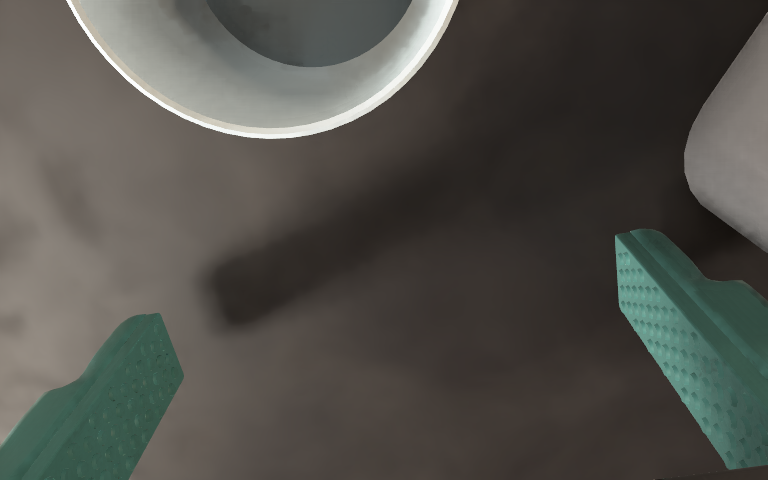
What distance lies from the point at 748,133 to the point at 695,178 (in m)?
0.020

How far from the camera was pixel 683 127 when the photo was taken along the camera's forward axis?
143 mm

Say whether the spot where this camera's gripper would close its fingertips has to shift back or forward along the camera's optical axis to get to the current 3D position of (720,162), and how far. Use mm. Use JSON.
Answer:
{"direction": "back", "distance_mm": 28}

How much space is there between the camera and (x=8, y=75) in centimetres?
14.2

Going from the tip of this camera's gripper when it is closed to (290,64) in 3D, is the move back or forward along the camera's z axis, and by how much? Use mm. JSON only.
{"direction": "back", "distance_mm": 21}

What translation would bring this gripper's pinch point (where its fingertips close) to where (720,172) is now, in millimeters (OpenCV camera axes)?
(67, -31, -29)

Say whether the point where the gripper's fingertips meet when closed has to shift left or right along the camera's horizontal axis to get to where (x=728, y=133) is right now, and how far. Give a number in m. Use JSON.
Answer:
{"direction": "right", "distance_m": 0.068}

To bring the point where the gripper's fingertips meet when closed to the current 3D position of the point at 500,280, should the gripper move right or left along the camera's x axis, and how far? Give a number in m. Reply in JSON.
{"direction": "right", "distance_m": 0.029}

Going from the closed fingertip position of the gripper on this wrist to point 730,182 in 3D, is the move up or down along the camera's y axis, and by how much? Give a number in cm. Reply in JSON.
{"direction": "up", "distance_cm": 2.8}

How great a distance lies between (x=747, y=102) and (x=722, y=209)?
22mm

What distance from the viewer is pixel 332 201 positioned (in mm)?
152

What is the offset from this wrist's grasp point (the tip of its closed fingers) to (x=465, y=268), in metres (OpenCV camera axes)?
(0.020, -0.010, 0.006)

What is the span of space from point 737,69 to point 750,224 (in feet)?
0.117

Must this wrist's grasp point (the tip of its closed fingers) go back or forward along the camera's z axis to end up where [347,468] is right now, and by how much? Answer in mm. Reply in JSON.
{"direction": "forward", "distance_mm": 32}

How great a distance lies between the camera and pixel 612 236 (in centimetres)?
15.3

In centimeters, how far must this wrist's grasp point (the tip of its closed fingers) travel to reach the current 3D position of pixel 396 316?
1.3

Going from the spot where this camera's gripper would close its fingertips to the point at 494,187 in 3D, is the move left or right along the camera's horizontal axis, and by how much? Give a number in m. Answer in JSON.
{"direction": "right", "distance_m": 0.026}

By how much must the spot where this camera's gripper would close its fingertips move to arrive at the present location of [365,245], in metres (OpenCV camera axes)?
(-0.005, -0.016, 0.004)

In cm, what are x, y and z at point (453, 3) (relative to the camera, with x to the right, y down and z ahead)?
(0.9, -3.1, 8.2)

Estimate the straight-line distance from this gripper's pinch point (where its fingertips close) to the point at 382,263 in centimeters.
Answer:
1.3
